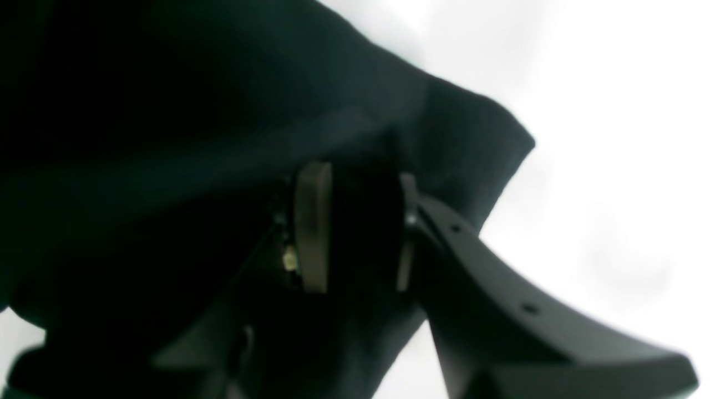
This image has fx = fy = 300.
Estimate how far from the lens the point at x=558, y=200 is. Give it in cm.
12.7 cm

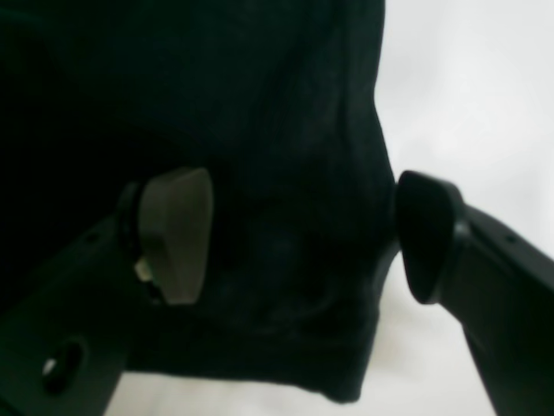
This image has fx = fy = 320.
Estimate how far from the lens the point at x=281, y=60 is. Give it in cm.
11.0 cm

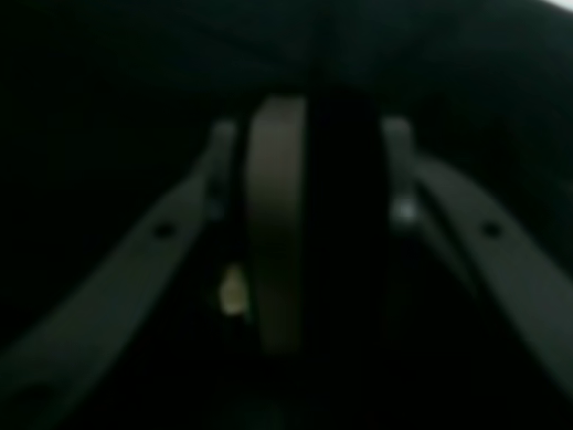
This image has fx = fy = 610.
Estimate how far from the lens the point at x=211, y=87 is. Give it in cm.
12.8 cm

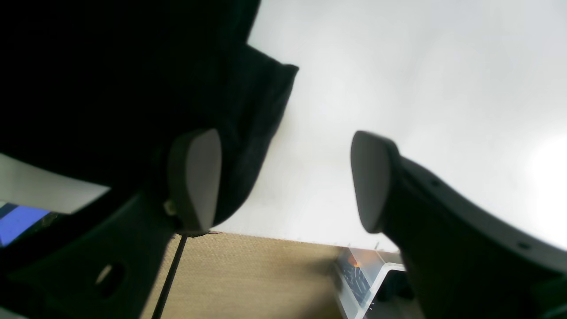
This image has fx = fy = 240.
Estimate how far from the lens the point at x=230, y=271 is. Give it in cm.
121.0 cm

